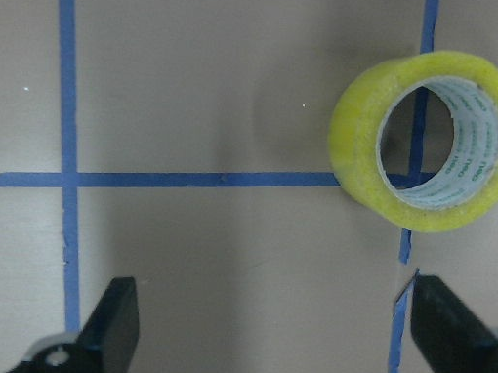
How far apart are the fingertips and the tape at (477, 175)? Approx. 20.5cm.
